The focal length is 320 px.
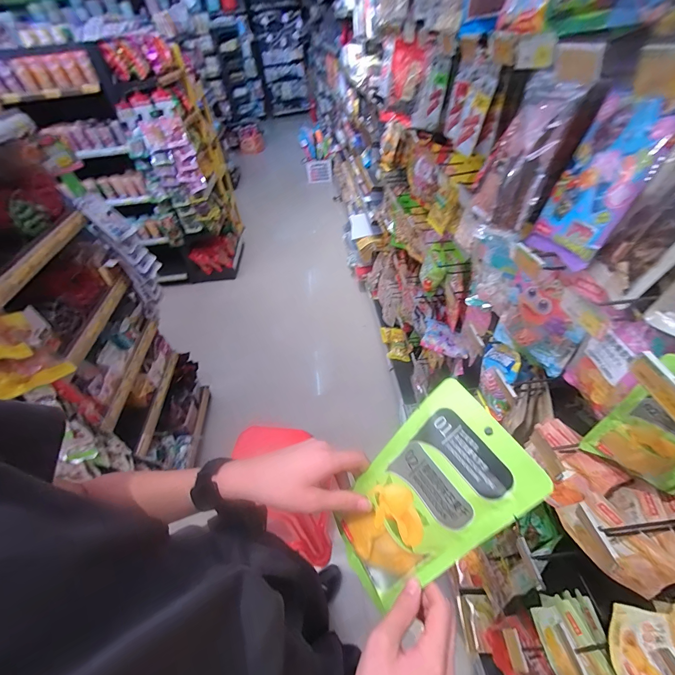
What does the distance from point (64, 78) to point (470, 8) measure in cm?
219.0

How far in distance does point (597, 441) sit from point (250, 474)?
601 millimetres

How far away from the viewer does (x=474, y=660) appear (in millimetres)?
1064

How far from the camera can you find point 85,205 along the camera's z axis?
1102 mm

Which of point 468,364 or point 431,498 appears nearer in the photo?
point 431,498

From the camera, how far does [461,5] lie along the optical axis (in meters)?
0.75

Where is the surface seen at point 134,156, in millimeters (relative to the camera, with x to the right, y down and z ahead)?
(-1296, -1155, 2043)

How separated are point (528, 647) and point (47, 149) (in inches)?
77.63

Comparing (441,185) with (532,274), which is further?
(441,185)

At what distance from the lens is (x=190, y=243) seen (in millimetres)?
2610

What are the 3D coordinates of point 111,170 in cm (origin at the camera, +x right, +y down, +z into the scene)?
(-149.6, -110.8, 212.7)

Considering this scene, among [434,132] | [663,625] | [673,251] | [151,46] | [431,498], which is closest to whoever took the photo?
[431,498]

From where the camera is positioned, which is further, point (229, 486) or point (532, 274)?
point (532, 274)

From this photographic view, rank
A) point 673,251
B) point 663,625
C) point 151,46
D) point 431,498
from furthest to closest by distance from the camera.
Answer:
point 151,46 > point 663,625 > point 673,251 > point 431,498

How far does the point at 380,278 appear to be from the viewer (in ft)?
7.23

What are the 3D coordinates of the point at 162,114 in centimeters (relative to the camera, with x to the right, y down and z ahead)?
(-104.0, -132.3, 190.5)

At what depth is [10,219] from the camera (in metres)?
0.88

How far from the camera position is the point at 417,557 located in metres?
0.32

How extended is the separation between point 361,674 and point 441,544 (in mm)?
124

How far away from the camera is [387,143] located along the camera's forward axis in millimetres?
1585

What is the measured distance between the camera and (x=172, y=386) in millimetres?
1589

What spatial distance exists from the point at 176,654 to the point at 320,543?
1347 millimetres

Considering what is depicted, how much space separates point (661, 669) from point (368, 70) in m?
2.29
